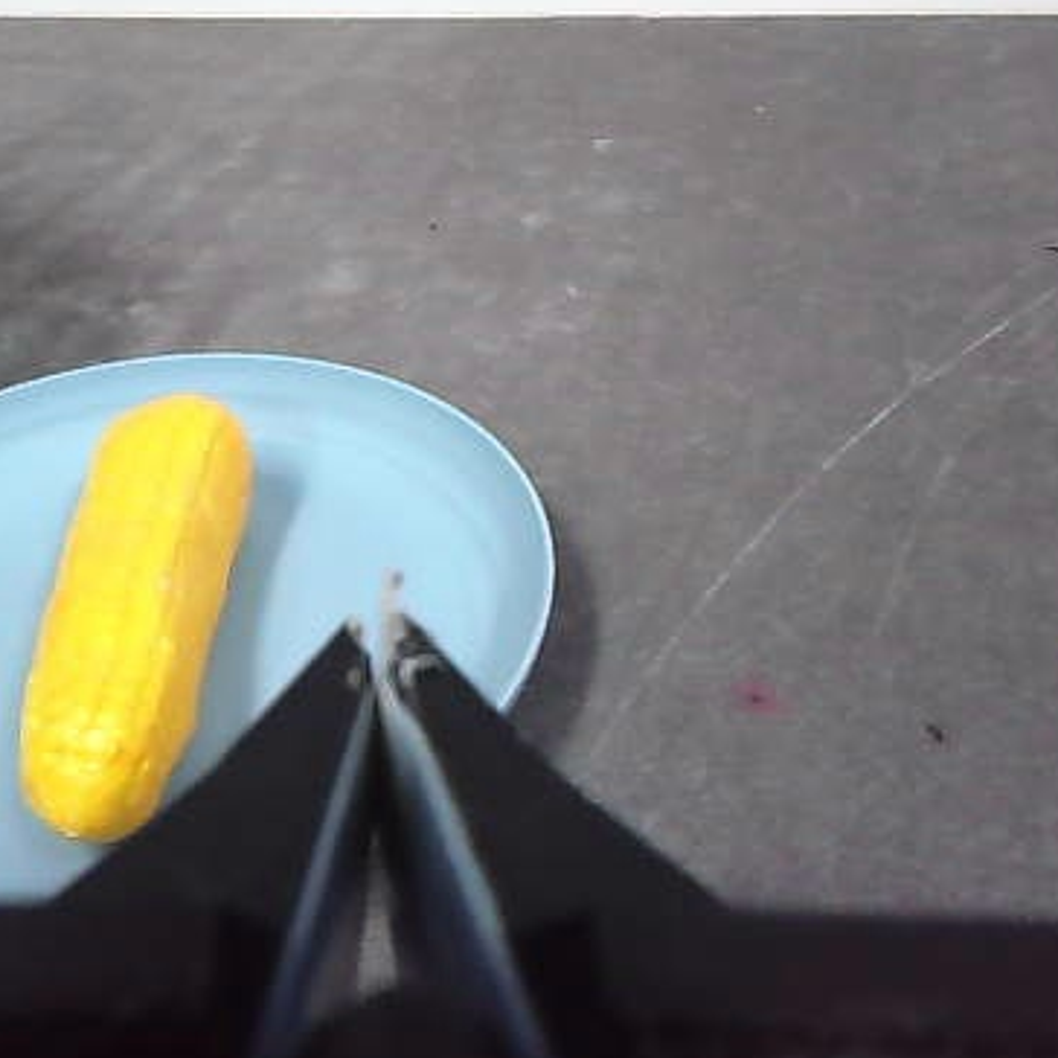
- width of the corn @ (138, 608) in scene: 3.7 cm
